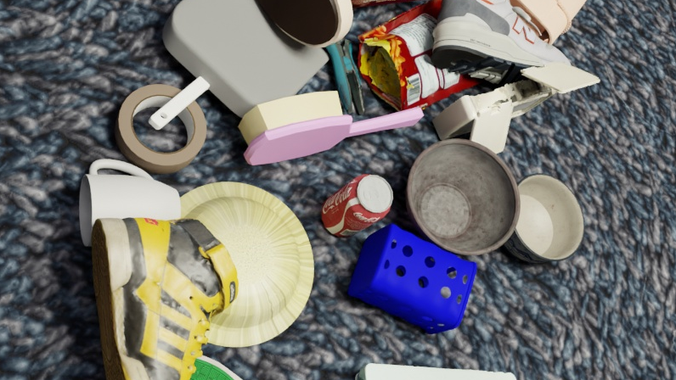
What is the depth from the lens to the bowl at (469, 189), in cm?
95.3
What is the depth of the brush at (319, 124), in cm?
90.7
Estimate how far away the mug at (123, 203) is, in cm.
80.0
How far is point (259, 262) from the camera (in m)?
0.822
